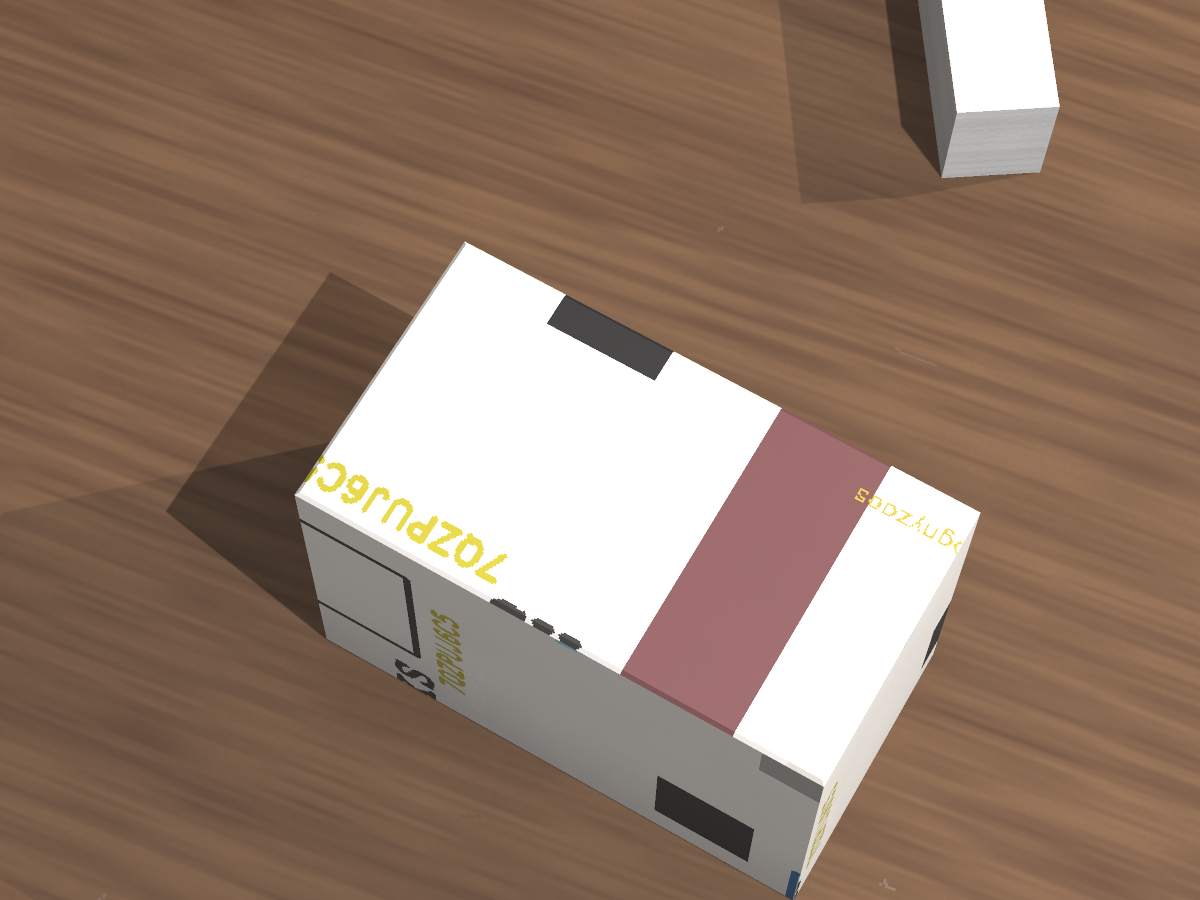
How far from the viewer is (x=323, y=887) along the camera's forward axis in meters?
0.626

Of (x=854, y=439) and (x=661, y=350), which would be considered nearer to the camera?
(x=661, y=350)

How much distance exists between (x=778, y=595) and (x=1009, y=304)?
0.145 m

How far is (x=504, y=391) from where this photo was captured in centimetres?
58.0

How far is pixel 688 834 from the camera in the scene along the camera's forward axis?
625 mm

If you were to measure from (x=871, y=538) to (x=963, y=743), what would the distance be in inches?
3.49

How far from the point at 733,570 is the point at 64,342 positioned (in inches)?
7.41

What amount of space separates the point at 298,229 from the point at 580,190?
0.065 meters

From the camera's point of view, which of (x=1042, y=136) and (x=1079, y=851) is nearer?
(x=1079, y=851)

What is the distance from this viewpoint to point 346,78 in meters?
0.703

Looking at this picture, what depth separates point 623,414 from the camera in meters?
0.578

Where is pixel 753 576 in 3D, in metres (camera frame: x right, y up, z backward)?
(0.029, -0.024, -0.565)

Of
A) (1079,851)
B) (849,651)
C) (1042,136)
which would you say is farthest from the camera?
(1042,136)

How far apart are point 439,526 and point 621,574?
36 millimetres

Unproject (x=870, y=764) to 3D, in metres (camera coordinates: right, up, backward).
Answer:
(0.057, -0.067, -0.636)

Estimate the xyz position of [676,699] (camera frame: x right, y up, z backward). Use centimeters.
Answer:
(1.4, -4.6, -55.5)

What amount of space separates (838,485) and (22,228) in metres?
0.219

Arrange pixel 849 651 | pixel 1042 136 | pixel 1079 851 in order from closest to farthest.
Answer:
pixel 849 651
pixel 1079 851
pixel 1042 136

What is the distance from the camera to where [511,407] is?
1.898ft

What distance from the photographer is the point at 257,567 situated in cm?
65.4

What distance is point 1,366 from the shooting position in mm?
673

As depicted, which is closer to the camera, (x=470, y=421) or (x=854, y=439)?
(x=470, y=421)

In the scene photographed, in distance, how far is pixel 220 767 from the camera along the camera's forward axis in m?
0.636
